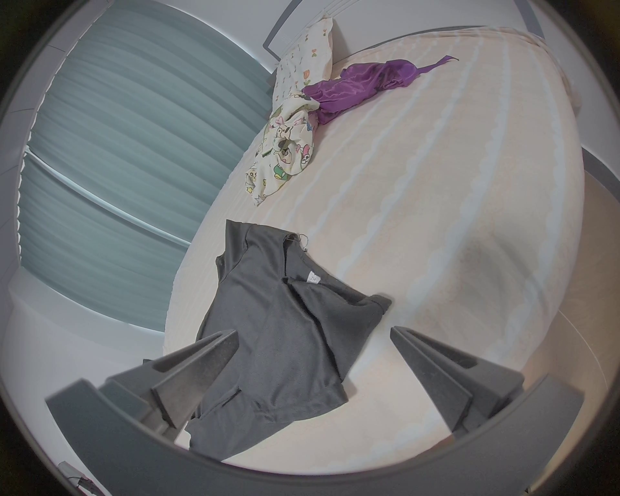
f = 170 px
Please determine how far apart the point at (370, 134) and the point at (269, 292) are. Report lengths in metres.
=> 0.297 metres.
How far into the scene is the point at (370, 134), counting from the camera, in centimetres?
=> 23.2 centimetres.
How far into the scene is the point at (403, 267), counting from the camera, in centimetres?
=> 13.4 centimetres.
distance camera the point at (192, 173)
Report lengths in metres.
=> 1.219 metres.
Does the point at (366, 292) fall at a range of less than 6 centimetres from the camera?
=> No.
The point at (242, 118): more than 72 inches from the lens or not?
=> No.
